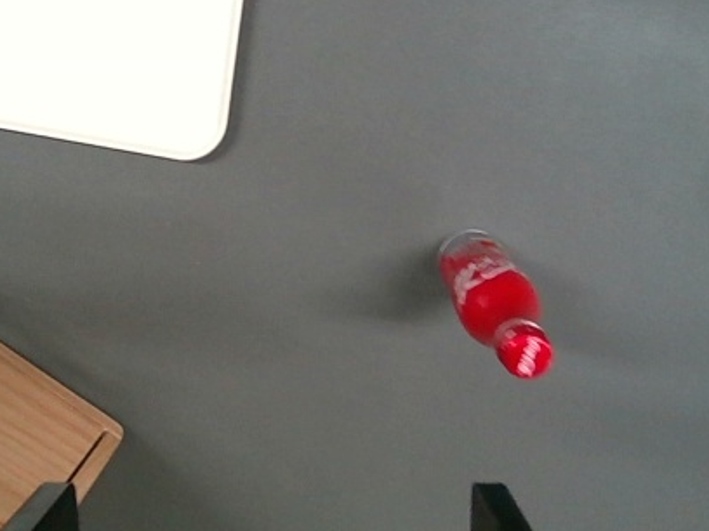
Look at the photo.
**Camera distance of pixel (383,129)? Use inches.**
20.4

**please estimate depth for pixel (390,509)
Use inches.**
24.2

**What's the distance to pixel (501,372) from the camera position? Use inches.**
22.7

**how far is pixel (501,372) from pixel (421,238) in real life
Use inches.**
5.4

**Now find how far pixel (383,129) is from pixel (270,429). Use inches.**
11.0

